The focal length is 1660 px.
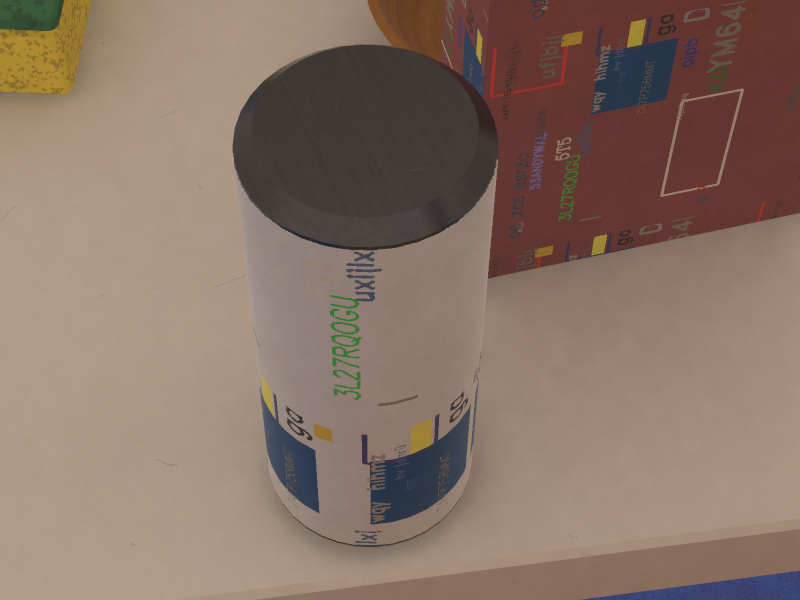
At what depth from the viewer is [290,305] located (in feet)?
1.12

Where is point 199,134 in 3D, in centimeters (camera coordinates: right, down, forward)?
(-6.1, -5.0, 50.3)

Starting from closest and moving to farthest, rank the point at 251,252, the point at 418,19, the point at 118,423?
the point at 251,252
the point at 118,423
the point at 418,19

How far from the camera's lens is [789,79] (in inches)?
17.07

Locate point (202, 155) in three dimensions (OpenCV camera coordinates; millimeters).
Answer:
(-59, -43, 498)

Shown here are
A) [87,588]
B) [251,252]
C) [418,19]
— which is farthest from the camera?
[418,19]

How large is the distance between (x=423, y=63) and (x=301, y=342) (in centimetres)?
6.4

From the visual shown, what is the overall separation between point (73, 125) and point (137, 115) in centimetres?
1.9

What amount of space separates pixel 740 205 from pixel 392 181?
0.601 feet

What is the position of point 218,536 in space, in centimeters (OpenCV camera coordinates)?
(-4.6, 6.1, 42.6)

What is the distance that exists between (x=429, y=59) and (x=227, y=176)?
16.5 centimetres

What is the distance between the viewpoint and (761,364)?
45.7 centimetres

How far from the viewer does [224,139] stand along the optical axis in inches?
19.76

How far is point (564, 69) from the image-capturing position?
40.7cm

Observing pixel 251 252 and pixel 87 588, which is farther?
pixel 87 588

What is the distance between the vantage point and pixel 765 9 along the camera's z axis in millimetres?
408

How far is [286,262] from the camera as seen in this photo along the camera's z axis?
0.33 m

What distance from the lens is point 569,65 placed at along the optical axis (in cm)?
40.6

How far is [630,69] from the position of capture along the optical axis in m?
0.41

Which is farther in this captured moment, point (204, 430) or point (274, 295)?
point (204, 430)

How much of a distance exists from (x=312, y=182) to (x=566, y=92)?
0.375ft

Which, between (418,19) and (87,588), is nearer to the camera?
(87,588)
